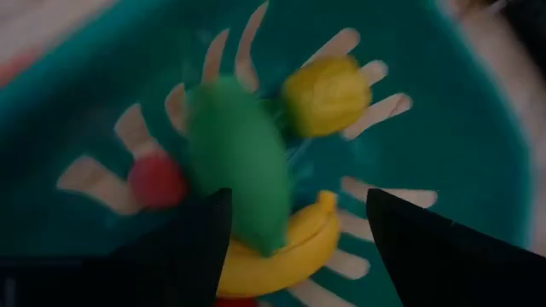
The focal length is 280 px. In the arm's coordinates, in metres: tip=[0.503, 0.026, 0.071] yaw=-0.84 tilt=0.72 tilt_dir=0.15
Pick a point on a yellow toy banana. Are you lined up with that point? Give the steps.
Yellow toy banana: pixel (294, 246)
Spot straight below the gripper: (279, 206)
Error right in the image: about 0.011 m
Error up in the image: about -0.018 m
Image right, in the arm's axes = (cos(yaw), sin(yaw)) = (cos(-0.84), sin(-0.84)) = (0.667, -0.745)
Image up, in the arm's axes = (-sin(yaw), cos(yaw)) = (0.745, 0.667)
Move = error right * image right + error up * image up = 0.011 * (0.667, -0.745) + (-0.018) * (0.745, 0.667) = (-0.006, -0.020) m
Target = tip + move = (0.503, 0.026) + (-0.006, -0.020) = (0.497, 0.006) m
Distance to move = sqrt((-0.006)^2 + (-0.020)^2) = 0.021 m
Lined up (within 0.02 m)? 0.021 >= 0.02, so no
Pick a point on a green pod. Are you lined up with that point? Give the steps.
Green pod: pixel (237, 162)
Spot straight below the gripper: (279, 206)
Error right in the image: about -0.020 m
Error up in the image: about 0.020 m
Image right, in the arm's axes = (cos(yaw), sin(yaw)) = (cos(-0.84), sin(-0.84)) = (0.667, -0.745)
Image up, in the arm's axes = (-sin(yaw), cos(yaw)) = (0.745, 0.667)
Move = error right * image right + error up * image up = -0.020 * (0.667, -0.745) + 0.020 * (0.745, 0.667) = (0.002, 0.028) m
Target = tip + move = (0.503, 0.026) + (0.002, 0.028) = (0.505, 0.054) m
Distance to move = sqrt(0.002^2 + 0.028^2) = 0.028 m
Lined up (within 0.02 m)? 0.028 >= 0.02, so no
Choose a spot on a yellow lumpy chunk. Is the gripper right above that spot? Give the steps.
Yellow lumpy chunk: pixel (326, 95)
Spot straight below the gripper: (279, 206)
Error right in the image: about 0.029 m
Error up in the image: about 0.061 m
Image right, in the arm's axes = (cos(yaw), sin(yaw)) = (cos(-0.84), sin(-0.84)) = (0.667, -0.745)
Image up, in the arm's axes = (-sin(yaw), cos(yaw)) = (0.745, 0.667)
Move = error right * image right + error up * image up = 0.029 * (0.667, -0.745) + 0.061 * (0.745, 0.667) = (0.065, 0.019) m
Target = tip + move = (0.503, 0.026) + (0.065, 0.019) = (0.568, 0.045) m
Distance to move = sqrt(0.065^2 + 0.019^2) = 0.068 m
Lined up (within 0.02 m)? 0.068 >= 0.02, so no
